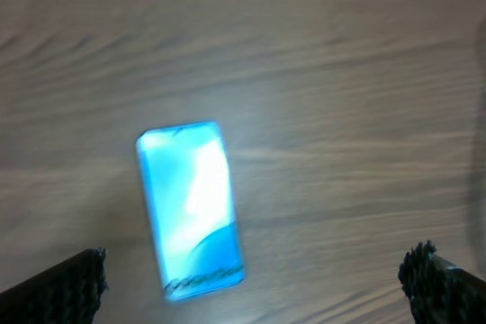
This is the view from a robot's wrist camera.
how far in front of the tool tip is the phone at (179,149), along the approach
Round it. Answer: about 19cm
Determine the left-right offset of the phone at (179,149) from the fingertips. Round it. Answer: 6cm left
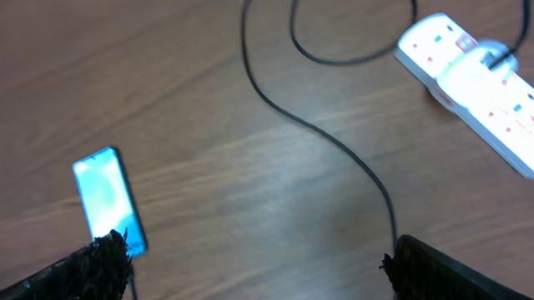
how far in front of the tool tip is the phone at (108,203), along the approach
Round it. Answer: about 24cm
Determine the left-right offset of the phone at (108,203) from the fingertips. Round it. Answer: 22cm left
